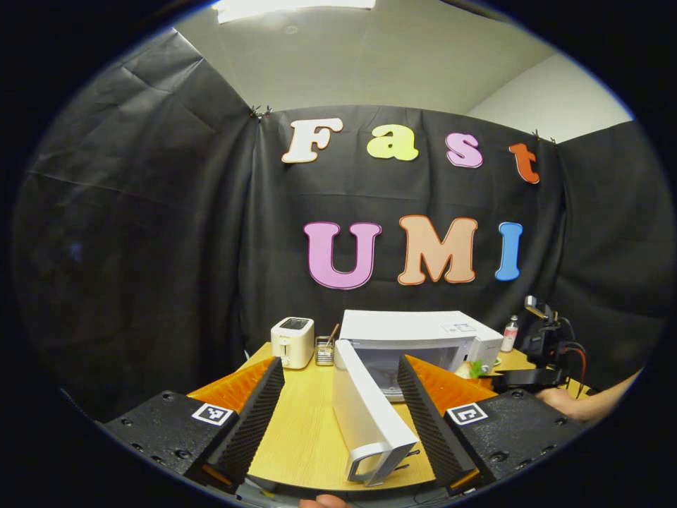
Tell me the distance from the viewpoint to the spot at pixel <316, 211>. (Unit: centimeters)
88.6 centimeters

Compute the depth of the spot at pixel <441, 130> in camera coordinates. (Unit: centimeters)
84.8 centimeters

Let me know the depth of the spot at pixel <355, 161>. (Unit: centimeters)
88.7 centimeters

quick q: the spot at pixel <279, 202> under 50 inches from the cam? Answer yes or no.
Yes

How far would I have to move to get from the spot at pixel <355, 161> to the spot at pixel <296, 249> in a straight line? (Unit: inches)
19.2 inches

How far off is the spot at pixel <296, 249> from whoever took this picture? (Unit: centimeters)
88.2 centimeters

